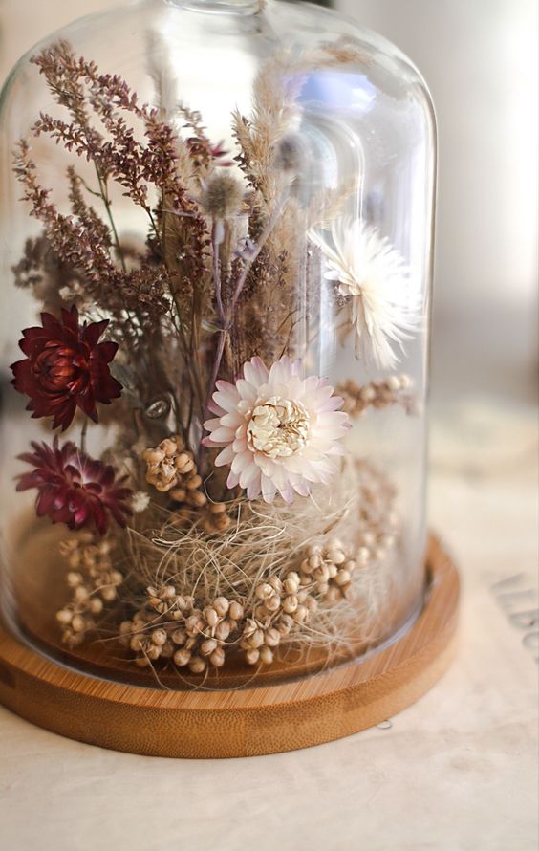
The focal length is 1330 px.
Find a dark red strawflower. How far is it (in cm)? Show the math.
Pixel: (65, 368)
Edge pixels: (65, 310), (66, 427)
Size in pixels = sqrt((66 - 65)**2 + (427 - 310)**2) = 117 px
Real size ~ 3.1 cm
Depth = focal length * real size / size in pixels = 1330 * 3.1 / 117 = 35.2 cm
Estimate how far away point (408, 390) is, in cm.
39.1
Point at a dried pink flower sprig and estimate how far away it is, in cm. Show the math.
Pixel: (277, 430)
Edge pixels: (243, 367), (313, 482)
Size in pixels = sqrt((313 - 243)**2 + (482 - 367)**2) = 135 px
Real size ~ 3.4 cm
Depth = focal length * real size / size in pixels = 1330 * 3.4 / 135 = 33.5 cm
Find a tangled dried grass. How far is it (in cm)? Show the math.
Pixel: (264, 578)
Edge pixels: (122, 623), (394, 539)
Size in pixels = sqrt((394 - 122)**2 + (623 - 539)**2) = 285 px
Real size ~ 7.5 cm
Depth = focal length * real size / size in pixels = 1330 * 7.5 / 285 = 35.0 cm
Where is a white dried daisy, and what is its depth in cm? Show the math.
Pixel: (372, 289)
Edge pixels: (343, 218), (397, 361)
Size in pixels = sqrt((397 - 343)**2 + (361 - 218)**2) = 153 px
Real size ~ 4.1 cm
Depth = focal length * real size / size in pixels = 1330 * 4.1 / 153 = 35.6 cm
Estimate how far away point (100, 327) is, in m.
0.342
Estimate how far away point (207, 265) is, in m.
0.337
